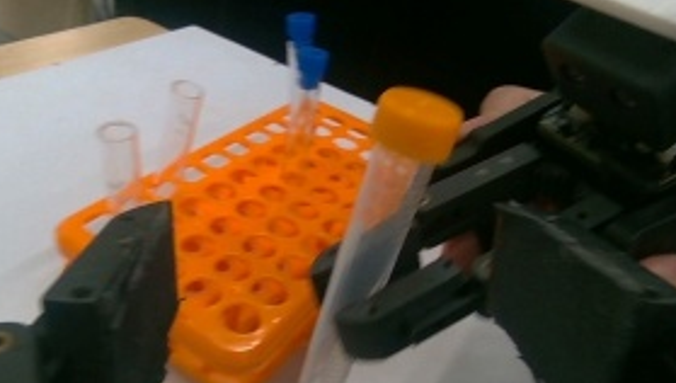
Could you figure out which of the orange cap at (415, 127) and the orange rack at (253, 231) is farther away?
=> The orange rack
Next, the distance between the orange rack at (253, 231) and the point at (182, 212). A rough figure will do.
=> 42 mm
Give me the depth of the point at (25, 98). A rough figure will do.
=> 422 mm
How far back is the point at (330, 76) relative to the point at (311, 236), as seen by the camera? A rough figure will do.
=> 987 mm
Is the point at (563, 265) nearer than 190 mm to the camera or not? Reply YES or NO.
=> YES
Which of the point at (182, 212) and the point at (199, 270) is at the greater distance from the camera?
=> The point at (182, 212)
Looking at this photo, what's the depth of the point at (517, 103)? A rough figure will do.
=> 223 mm
